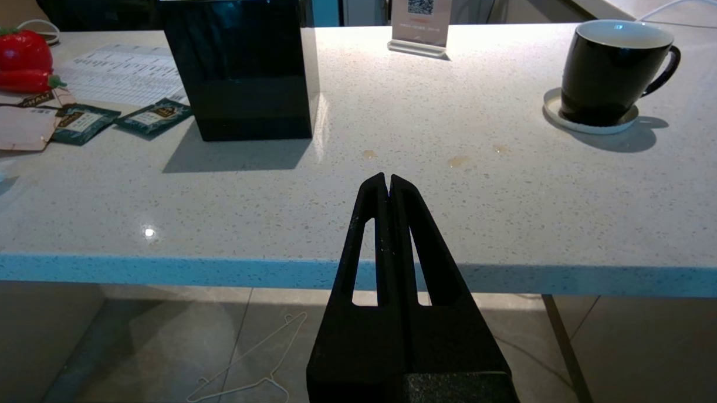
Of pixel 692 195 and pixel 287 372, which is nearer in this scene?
pixel 692 195

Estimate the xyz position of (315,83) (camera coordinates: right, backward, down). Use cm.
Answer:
(-5.1, -46.1, -14.1)

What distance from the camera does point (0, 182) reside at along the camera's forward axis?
0.394 meters

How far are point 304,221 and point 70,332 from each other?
1.090m

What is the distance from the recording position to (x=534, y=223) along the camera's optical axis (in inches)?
13.18

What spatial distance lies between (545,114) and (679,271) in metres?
0.240

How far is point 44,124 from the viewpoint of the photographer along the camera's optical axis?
0.434m

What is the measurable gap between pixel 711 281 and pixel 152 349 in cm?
119.3

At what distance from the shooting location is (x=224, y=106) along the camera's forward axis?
15.19 inches

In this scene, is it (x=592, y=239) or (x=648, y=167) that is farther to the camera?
(x=648, y=167)

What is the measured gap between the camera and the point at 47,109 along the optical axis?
0.453 metres

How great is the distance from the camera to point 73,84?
1.787 feet

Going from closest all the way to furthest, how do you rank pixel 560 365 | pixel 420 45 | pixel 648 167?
1. pixel 648 167
2. pixel 420 45
3. pixel 560 365

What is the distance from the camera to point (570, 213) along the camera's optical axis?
1.124 ft

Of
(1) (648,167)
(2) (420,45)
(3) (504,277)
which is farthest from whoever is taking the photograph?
(2) (420,45)

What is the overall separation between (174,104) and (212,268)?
280 mm

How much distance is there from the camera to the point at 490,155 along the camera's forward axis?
41.2cm

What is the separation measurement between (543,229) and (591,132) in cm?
17.8

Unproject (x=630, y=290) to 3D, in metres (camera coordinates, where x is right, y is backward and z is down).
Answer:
(0.222, -0.309, 0.073)

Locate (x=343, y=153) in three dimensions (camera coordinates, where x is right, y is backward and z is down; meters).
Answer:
(-0.016, -0.423, -0.052)

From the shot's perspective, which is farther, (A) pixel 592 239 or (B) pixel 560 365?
(B) pixel 560 365

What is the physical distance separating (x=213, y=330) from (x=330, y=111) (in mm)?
856

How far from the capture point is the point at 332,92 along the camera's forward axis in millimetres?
541
